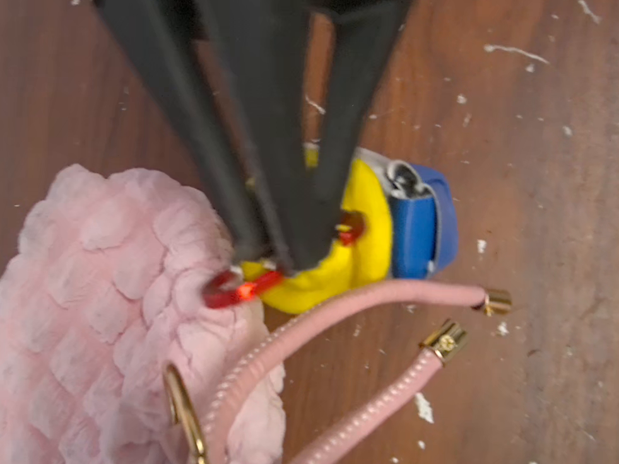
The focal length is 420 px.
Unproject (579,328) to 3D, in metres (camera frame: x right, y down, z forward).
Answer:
(0.108, 0.038, 0.209)

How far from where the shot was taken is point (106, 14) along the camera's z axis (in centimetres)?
9.6

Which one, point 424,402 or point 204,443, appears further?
point 424,402

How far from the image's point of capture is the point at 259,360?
0.357 ft

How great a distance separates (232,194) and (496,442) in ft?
0.556

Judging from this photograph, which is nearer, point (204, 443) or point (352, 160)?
point (204, 443)

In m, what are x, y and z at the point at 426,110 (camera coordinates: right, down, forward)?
(0.051, -0.053, 0.215)

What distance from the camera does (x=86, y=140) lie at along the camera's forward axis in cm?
24.2

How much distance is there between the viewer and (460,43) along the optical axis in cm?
21.5

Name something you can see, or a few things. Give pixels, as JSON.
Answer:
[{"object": "bag", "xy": [63, 359]}]

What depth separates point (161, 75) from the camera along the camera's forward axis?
9.7 cm

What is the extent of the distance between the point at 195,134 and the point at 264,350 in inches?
2.17

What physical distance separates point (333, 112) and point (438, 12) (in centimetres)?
13.1

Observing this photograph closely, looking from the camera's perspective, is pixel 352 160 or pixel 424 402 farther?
pixel 424 402

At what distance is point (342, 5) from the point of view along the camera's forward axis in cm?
10.4

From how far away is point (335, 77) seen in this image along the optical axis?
0.381 feet

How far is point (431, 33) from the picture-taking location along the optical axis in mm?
217

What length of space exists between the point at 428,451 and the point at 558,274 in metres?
0.092
